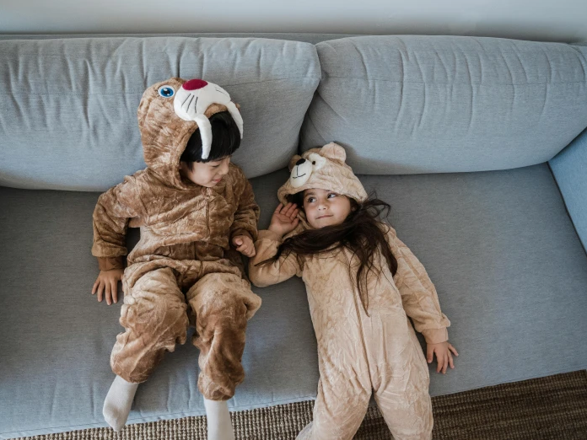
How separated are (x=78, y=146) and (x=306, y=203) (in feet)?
2.24

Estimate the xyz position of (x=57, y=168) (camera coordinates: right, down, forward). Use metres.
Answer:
(-0.67, -0.15, 1.20)

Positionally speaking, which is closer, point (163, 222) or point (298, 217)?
point (163, 222)

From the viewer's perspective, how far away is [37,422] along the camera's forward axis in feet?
3.57

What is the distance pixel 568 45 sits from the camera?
1.39 meters

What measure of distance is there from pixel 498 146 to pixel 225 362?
113 centimetres

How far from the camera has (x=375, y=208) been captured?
1418mm

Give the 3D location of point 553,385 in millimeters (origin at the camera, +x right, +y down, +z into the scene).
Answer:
(1055, 672, 1725)

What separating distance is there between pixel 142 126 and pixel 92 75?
235mm

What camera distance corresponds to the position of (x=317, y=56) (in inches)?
47.0

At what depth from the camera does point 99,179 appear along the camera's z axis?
1248 millimetres

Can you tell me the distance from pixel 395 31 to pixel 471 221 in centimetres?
73

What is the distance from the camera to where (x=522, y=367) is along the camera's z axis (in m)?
1.31

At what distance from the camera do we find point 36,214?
4.25 ft

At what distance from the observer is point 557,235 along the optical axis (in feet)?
4.95

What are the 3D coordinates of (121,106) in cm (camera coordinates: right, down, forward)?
(-45, -30, 111)

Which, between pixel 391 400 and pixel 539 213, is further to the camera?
pixel 539 213

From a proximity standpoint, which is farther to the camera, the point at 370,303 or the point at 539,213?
the point at 539,213

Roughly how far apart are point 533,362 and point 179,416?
1.08 m

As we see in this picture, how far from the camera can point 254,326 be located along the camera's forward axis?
4.11 feet

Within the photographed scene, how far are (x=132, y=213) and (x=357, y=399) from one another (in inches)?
32.1
